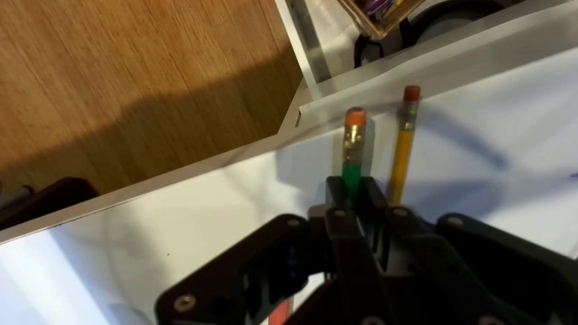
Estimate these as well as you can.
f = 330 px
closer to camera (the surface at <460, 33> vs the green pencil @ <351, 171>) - The green pencil @ <351, 171>
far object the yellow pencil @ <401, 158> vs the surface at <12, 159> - The surface at <12, 159>
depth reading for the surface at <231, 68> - 894 mm
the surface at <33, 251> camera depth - 228 mm
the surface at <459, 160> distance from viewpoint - 171 mm
